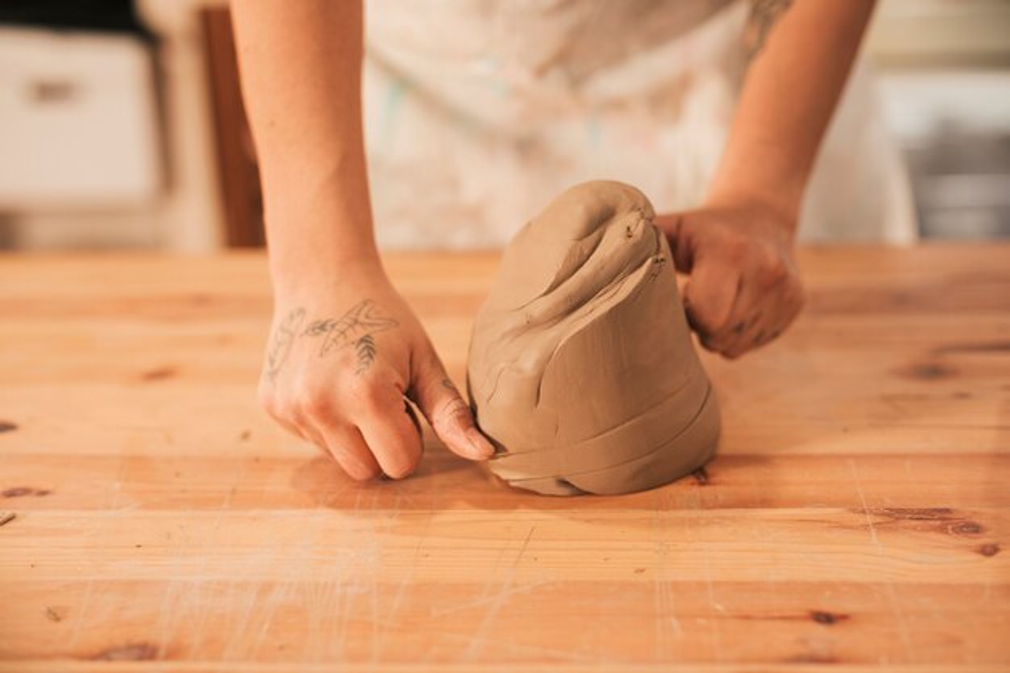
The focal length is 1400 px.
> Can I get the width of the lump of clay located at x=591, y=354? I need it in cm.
11.6 cm.
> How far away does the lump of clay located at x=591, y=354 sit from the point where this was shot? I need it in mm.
710 mm.
